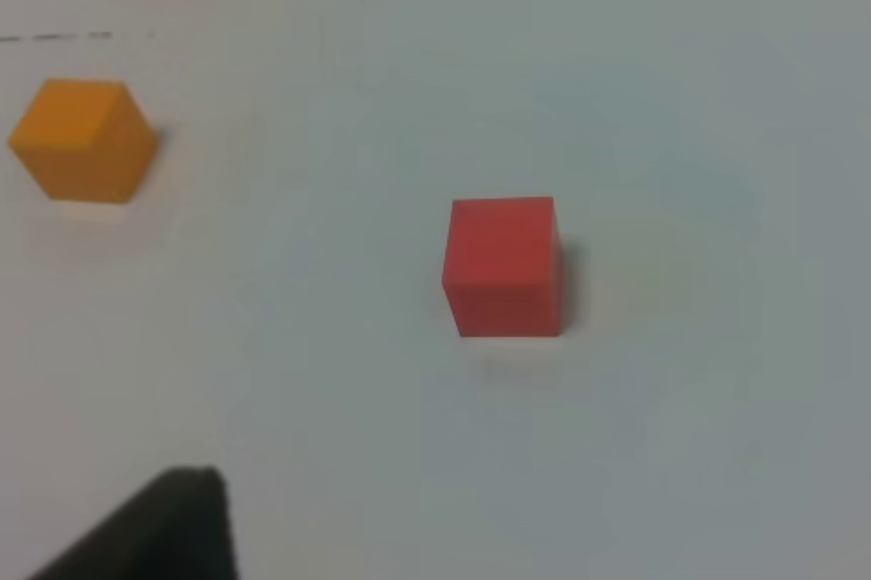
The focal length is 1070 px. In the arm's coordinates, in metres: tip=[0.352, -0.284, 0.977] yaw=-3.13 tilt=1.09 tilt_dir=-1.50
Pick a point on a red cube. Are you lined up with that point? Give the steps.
Red cube: at (504, 266)
Spot straight below the gripper: below the image
Error right in the image ~ -0.035 m
Error up in the image ~ 0.190 m
Image right, in the arm's axes = (cos(yaw), sin(yaw)) = (cos(-3.13), sin(-3.13)) = (-1.000, -0.012)
Image up, in the arm's axes = (-sin(yaw), cos(yaw)) = (0.012, -1.000)
Move = error right * image right + error up * image up = -0.035 * (-1.000, -0.012) + 0.190 * (0.012, -1.000) = (0.037, -0.190) m
Target = tip + move = (0.352, -0.284) + (0.037, -0.190) = (0.389, -0.474) m
Length of the move = sqrt(0.037**2 + (-0.190)**2) = 0.194 m
Lined up (within 0.02 m)? 0.194 >= 0.02, so no
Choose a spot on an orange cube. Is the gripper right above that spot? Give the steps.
Orange cube: at (80, 139)
Spot straight below the gripper: below the image
Error right in the image ~ -0.221 m
Error up in the image ~ 0.280 m
Image right, in the arm's axes = (cos(yaw), sin(yaw)) = (cos(-3.13), sin(-3.13)) = (-1.000, -0.012)
Image up, in the arm's axes = (-sin(yaw), cos(yaw)) = (0.012, -1.000)
Move = error right * image right + error up * image up = -0.221 * (-1.000, -0.012) + 0.280 * (0.012, -1.000) = (0.224, -0.277) m
Target = tip + move = (0.352, -0.284) + (0.224, -0.277) = (0.576, -0.561) m
Length of the move = sqrt(0.224**2 + (-0.277)**2) = 0.356 m
Lined up (within 0.02 m)? 0.356 >= 0.02, so no
